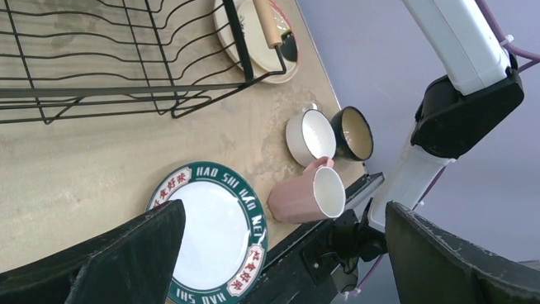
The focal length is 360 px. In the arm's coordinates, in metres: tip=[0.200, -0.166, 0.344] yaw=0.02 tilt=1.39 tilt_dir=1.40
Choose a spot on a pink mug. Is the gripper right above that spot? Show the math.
Pink mug: pixel (307, 198)
Going straight down, the gripper lands at: (45, 274)
Gap right in the image ≈ 0.287 m
Gap up in the image ≈ 0.130 m
Image right, in the arm's axes = (cos(yaw), sin(yaw)) = (cos(0.02), sin(0.02)) = (1.000, 0.020)
Image up, in the arm's axes = (-sin(yaw), cos(yaw)) = (-0.020, 1.000)
Move = gap right * image right + gap up * image up = 0.287 * (1.000, 0.020) + 0.130 * (-0.020, 1.000) = (0.284, 0.136) m
New position = tip + move = (0.200, -0.166) + (0.284, 0.136) = (0.484, -0.030) m
Distance to move = sqrt(0.284^2 + 0.136^2) = 0.315 m
Lined up (within 0.02 m)? 0.315 >= 0.02, so no
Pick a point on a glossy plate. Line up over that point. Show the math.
Glossy plate: pixel (222, 254)
Going straight down, the gripper lands at: (45, 274)
Gap right in the image ≈ 0.206 m
Gap up in the image ≈ 0.047 m
Image right, in the arm's axes = (cos(yaw), sin(yaw)) = (cos(0.02), sin(0.02)) = (1.000, 0.020)
Image up, in the arm's axes = (-sin(yaw), cos(yaw)) = (-0.020, 1.000)
Move = gap right * image right + gap up * image up = 0.206 * (1.000, 0.020) + 0.047 * (-0.020, 1.000) = (0.205, 0.051) m
New position = tip + move = (0.200, -0.166) + (0.205, 0.051) = (0.405, -0.115) m
Distance to move = sqrt(0.205^2 + 0.051^2) = 0.211 m
Lined up already (within 0.02 m)? 0.211 >= 0.02, so no
